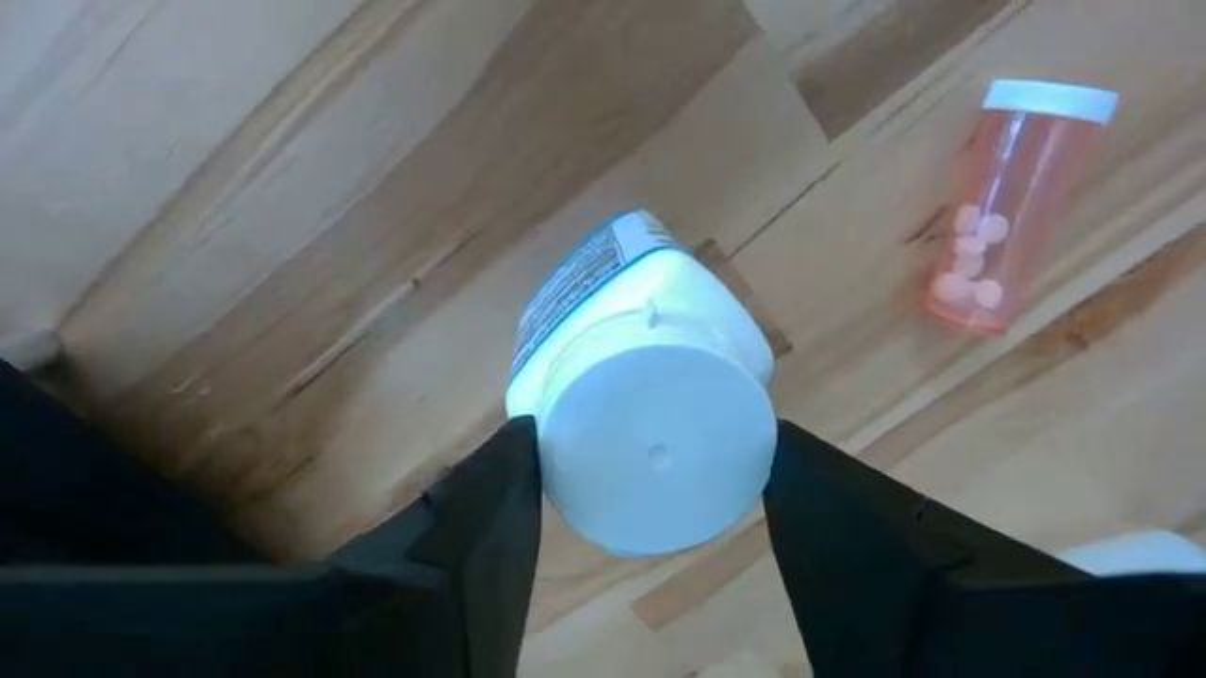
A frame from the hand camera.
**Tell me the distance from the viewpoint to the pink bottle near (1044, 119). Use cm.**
14.7cm

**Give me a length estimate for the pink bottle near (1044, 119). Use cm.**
6.5cm

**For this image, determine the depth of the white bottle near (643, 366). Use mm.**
91mm

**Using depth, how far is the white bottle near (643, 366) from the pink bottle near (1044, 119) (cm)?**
12.9cm

